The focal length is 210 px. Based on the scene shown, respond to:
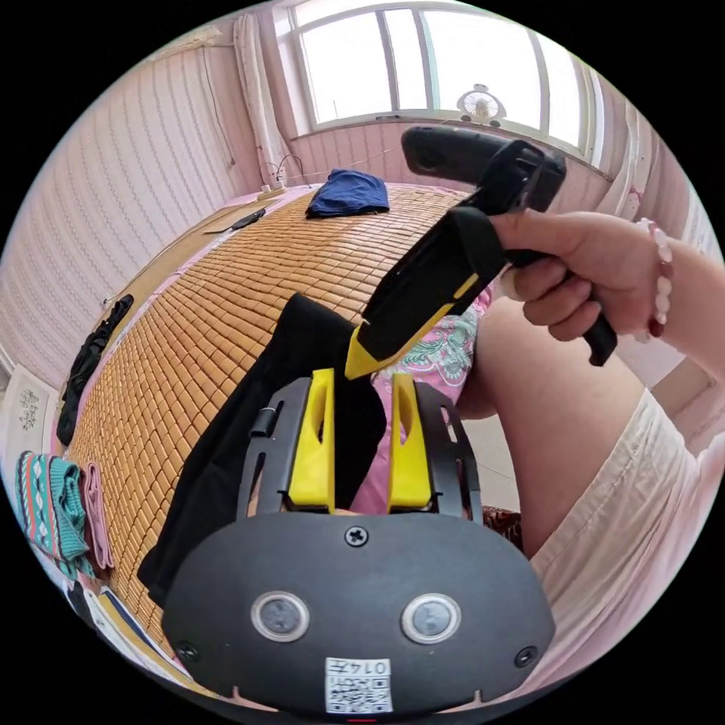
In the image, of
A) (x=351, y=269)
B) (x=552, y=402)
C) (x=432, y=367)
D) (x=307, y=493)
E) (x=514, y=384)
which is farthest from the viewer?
(x=351, y=269)

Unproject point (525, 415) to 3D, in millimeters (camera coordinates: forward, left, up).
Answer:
(205, -188, -53)

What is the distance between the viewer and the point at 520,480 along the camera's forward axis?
0.660 ft

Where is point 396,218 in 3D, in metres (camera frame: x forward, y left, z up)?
(0.542, -0.095, 0.456)

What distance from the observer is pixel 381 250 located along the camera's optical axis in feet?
1.46

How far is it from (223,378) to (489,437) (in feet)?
2.85

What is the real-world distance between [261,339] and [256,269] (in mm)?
276

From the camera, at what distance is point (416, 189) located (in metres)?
0.73

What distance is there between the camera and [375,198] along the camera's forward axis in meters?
0.61

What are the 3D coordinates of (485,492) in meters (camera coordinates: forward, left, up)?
(0.621, -0.435, -0.437)

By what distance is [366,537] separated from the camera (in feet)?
0.15

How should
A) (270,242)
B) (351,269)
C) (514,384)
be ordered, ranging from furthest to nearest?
(270,242)
(351,269)
(514,384)

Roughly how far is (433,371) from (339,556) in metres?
0.27

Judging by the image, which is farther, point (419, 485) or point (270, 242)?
point (270, 242)

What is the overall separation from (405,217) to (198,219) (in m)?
1.87

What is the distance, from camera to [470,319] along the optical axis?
0.33 metres

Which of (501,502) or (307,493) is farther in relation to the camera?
(501,502)

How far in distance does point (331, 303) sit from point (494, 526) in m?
0.51

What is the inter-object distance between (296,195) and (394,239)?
0.90 metres

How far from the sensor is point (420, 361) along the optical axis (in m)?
0.29

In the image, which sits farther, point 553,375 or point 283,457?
point 553,375

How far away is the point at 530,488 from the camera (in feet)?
0.58

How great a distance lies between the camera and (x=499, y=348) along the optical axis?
0.873 ft
